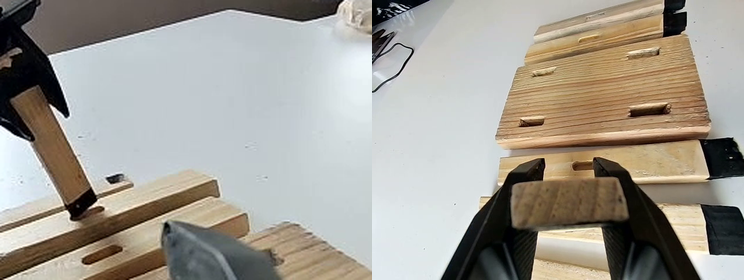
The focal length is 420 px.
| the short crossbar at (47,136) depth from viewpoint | 28.3 cm |
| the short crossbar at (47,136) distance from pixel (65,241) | 7.6 cm |
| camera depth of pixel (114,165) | 42.9 cm |
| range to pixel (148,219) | 31.4 cm |
